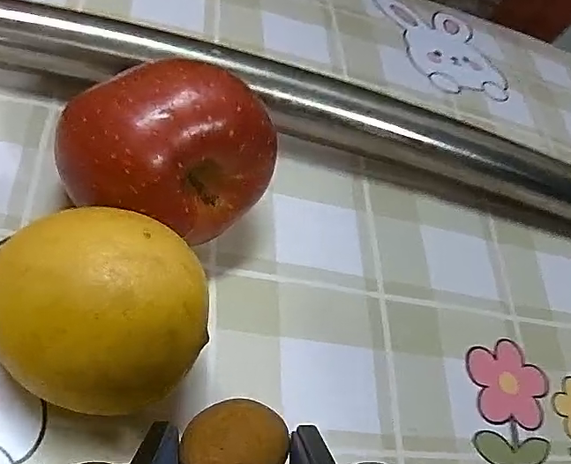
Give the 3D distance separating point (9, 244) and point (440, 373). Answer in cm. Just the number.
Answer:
15.1
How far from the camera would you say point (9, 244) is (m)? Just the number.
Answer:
0.157
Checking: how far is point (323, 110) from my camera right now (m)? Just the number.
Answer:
0.252
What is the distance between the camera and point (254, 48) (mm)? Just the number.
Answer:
296
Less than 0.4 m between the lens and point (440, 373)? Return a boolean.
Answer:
true
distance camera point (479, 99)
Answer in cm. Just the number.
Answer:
34.4
